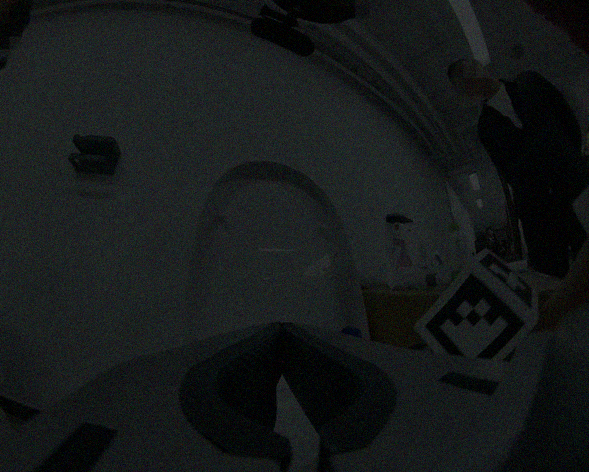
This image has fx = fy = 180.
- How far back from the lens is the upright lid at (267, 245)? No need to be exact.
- ~415 mm
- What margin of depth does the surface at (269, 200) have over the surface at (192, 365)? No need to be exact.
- ~402 mm
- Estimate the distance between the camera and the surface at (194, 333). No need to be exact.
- ~278 mm
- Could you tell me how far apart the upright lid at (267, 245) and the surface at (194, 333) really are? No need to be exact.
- ~246 mm
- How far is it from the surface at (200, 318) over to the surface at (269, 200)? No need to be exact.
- ~322 mm
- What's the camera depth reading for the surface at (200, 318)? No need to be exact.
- ~294 mm
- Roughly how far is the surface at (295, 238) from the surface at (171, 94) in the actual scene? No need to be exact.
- ~706 mm
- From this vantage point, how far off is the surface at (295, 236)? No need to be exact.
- ~460 mm
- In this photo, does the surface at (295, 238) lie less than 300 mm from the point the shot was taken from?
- no
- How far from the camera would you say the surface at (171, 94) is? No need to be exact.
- ~467 mm
